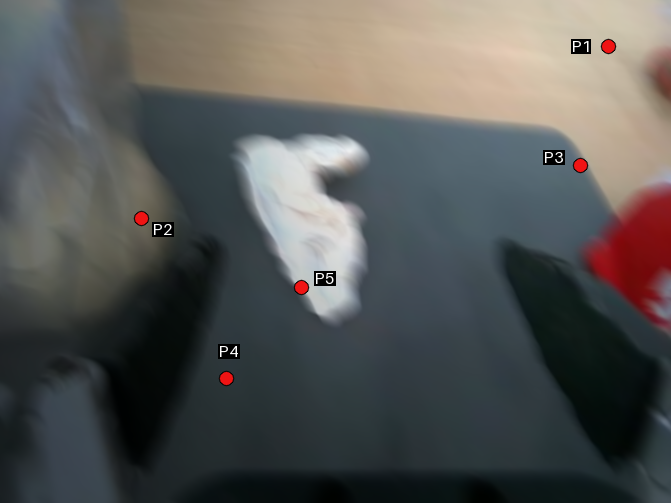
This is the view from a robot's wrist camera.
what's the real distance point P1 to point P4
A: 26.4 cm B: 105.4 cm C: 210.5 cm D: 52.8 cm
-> D
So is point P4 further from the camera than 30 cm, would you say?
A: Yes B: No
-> B
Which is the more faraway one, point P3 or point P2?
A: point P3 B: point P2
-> A
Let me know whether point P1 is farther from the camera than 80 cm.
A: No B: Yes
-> A
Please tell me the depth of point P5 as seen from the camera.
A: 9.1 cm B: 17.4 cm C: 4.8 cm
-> B
